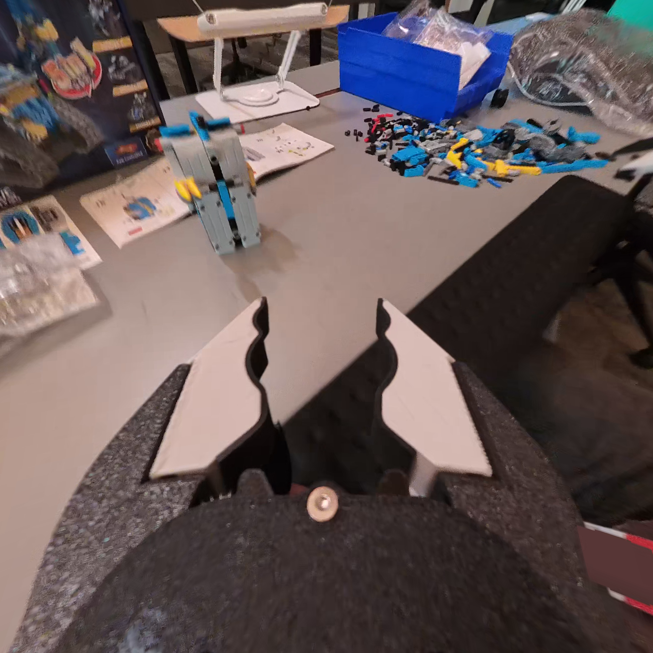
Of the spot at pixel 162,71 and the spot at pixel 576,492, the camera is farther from the spot at pixel 162,71.
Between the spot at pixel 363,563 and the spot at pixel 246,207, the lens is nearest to the spot at pixel 363,563.
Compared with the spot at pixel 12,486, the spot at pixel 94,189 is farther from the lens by 7.7 in.
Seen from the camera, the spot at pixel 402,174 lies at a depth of 16.8 in.
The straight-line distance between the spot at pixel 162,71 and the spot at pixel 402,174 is 138.2 in.
